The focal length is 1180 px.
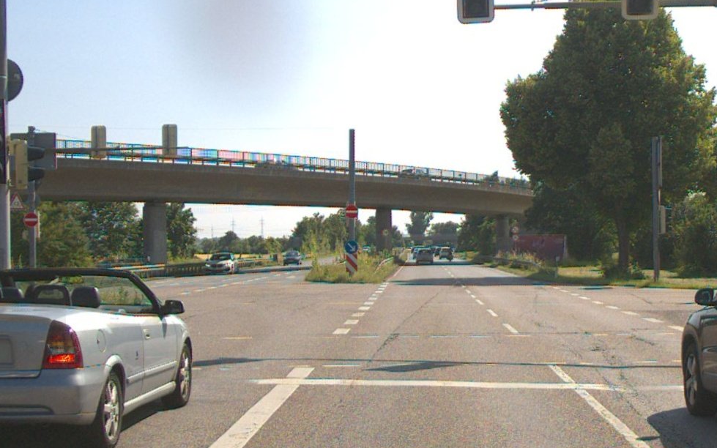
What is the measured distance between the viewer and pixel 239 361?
16.0m

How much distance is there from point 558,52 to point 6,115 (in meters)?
48.7

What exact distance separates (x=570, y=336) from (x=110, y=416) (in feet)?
42.3

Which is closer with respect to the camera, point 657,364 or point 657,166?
point 657,364

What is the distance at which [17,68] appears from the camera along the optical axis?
16959 mm

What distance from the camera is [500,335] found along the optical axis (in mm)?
20952

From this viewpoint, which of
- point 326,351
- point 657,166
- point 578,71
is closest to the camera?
point 326,351

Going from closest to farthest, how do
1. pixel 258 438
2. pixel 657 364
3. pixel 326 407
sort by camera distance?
pixel 258 438
pixel 326 407
pixel 657 364

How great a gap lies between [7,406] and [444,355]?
30.3ft

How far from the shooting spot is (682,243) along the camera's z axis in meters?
72.5

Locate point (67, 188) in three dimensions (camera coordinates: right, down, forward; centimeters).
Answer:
(-1800, -210, 7525)

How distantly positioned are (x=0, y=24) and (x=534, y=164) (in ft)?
154

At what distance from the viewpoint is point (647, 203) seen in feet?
208

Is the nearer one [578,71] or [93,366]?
[93,366]

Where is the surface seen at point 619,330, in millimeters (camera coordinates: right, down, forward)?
(4959, 1931, 22132)

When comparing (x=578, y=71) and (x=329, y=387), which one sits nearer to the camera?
(x=329, y=387)

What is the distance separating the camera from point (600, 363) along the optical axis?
15939 millimetres

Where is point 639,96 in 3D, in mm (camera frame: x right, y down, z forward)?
(14291, -6164, 59508)

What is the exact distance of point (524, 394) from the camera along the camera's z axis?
40.7ft

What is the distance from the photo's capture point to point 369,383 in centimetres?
1326

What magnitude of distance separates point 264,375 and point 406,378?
174cm

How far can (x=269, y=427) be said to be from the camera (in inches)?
397

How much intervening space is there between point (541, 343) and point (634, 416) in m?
8.20
